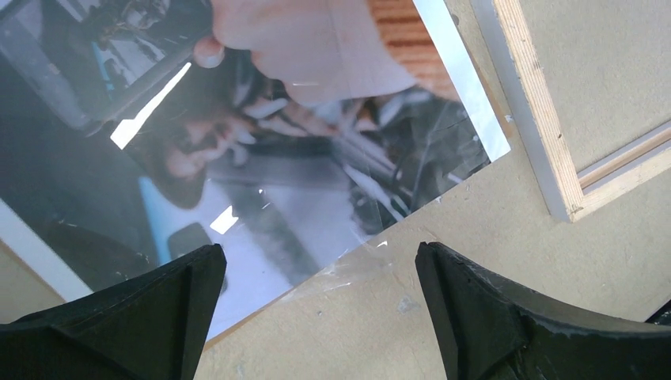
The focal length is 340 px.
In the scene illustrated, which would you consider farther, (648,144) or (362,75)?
(648,144)

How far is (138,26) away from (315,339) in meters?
0.23

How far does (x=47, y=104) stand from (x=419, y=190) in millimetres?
227

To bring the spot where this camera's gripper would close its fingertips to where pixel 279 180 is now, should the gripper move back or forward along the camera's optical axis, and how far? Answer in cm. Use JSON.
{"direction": "forward", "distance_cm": 6.8}

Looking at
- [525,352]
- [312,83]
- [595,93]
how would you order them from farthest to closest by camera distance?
[595,93], [312,83], [525,352]

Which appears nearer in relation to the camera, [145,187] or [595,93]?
[145,187]

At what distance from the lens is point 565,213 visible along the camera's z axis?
0.776 feet

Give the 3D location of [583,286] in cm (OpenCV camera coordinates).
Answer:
(19.8, 7.6, 27.4)

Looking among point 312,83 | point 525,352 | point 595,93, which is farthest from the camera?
point 595,93

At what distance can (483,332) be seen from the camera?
0.302ft

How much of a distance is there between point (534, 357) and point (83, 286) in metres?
0.26

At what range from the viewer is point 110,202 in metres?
0.21

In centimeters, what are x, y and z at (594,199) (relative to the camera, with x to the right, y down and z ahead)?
(18.0, 0.5, 23.9)

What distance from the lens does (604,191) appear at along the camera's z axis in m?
0.24

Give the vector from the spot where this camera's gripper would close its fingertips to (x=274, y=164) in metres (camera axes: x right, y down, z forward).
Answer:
(-0.034, -0.043, 0.065)

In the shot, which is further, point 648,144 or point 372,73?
point 648,144

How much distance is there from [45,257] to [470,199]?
0.28m

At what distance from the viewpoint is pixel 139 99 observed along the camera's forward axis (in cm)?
19.4

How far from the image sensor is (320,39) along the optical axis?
19.8cm

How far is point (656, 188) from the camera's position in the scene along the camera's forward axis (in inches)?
10.15

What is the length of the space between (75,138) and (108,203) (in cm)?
4.1

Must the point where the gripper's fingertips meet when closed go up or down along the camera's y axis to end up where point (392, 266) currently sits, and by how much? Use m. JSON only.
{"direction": "down", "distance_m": 0.028}

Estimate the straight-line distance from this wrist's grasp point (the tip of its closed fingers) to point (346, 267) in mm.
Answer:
97

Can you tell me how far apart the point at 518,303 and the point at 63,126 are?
0.786 feet

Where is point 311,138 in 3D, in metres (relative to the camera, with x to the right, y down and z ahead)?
(-0.018, -0.034, 0.212)

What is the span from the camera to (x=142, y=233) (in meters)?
0.21

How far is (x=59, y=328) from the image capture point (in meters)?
0.06
